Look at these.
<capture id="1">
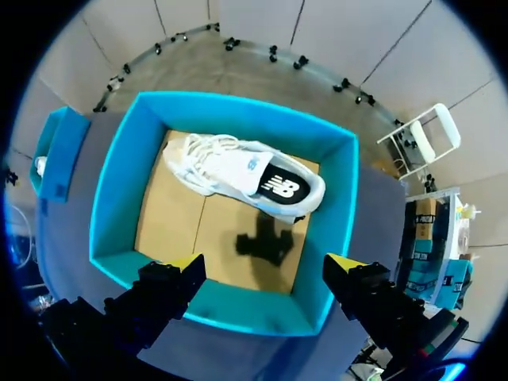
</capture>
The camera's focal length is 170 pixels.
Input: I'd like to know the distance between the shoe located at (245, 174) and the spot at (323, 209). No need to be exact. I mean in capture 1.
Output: Approximately 15 cm
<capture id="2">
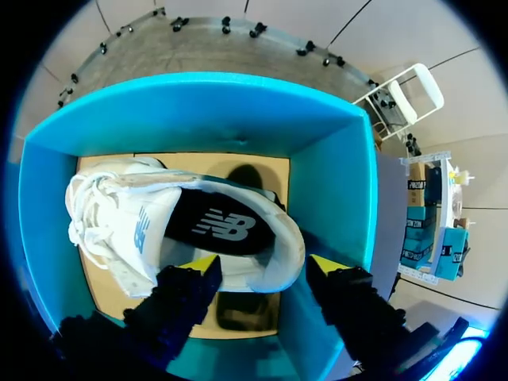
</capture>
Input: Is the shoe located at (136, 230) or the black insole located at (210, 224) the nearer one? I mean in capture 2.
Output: The shoe
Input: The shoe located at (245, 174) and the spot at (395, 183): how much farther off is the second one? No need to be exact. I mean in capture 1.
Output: Approximately 17 cm
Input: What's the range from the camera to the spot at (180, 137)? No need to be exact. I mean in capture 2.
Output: Approximately 13 cm
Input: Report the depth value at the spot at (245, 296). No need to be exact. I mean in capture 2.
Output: Approximately 20 cm
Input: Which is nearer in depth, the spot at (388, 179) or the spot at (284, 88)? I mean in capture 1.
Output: The spot at (388, 179)
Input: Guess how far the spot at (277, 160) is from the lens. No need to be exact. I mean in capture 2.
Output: Approximately 21 cm
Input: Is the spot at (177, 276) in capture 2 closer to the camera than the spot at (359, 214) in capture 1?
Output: Yes
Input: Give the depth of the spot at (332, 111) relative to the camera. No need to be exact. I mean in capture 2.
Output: Approximately 9 cm
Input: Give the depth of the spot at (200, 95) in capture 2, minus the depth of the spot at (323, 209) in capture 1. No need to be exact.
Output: -20 cm
